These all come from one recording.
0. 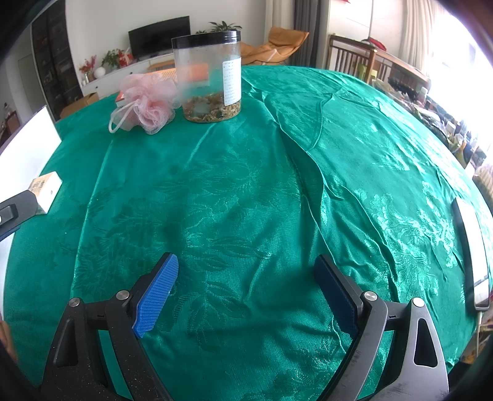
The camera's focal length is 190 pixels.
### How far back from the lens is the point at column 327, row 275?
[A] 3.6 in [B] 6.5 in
A

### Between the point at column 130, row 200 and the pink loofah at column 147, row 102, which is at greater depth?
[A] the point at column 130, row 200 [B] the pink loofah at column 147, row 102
B

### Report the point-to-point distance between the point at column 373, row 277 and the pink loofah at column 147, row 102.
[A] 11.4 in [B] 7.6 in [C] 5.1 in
A

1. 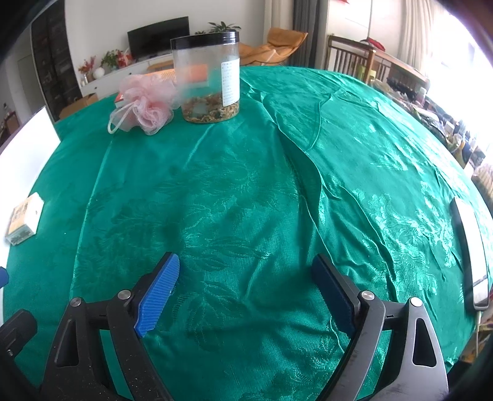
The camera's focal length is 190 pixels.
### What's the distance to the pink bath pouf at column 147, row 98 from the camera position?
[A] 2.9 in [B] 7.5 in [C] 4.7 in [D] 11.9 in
B

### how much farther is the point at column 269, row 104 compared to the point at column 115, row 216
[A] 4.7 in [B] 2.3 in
A

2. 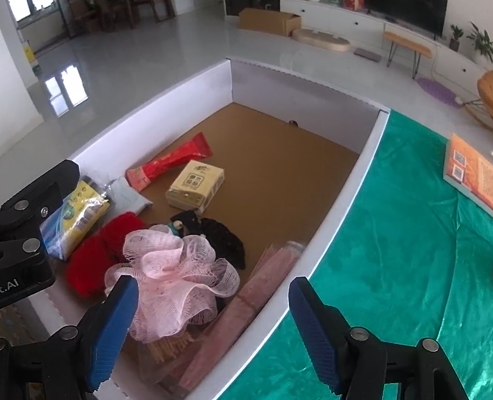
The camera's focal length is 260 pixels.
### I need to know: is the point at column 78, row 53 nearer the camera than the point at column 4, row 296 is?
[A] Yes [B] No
B

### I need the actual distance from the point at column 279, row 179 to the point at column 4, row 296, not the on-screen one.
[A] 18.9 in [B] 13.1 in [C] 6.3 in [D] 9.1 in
B

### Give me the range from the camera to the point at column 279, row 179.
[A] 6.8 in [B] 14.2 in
B

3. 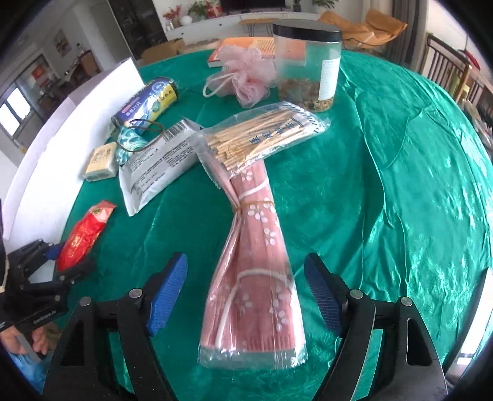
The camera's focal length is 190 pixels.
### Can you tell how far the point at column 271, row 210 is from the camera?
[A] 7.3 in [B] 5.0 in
B

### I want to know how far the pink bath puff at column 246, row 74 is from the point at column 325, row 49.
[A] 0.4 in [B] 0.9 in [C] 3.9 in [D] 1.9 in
C

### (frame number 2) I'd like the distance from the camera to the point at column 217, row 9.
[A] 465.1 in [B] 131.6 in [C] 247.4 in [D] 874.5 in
B

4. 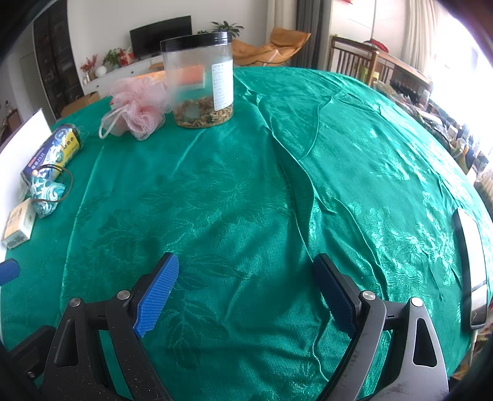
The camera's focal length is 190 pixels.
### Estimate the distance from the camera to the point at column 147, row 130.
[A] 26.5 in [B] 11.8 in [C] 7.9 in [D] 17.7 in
C

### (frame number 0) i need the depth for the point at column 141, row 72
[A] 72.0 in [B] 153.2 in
A

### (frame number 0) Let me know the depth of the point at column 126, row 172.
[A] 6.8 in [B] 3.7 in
A

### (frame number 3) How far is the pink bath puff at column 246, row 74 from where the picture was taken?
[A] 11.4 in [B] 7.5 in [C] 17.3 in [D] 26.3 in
B

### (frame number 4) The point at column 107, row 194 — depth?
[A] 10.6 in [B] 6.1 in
B

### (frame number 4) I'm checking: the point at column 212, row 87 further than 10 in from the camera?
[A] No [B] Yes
A

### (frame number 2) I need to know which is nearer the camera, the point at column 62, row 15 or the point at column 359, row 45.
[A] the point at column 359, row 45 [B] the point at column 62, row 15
A

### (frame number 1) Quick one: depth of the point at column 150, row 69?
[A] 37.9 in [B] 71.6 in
B

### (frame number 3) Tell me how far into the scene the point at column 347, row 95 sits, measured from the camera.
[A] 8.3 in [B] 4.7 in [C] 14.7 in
A

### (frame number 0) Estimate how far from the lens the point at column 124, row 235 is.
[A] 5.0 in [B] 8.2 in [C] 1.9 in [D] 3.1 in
A

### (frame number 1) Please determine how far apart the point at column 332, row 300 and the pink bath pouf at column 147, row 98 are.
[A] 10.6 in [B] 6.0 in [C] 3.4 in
A

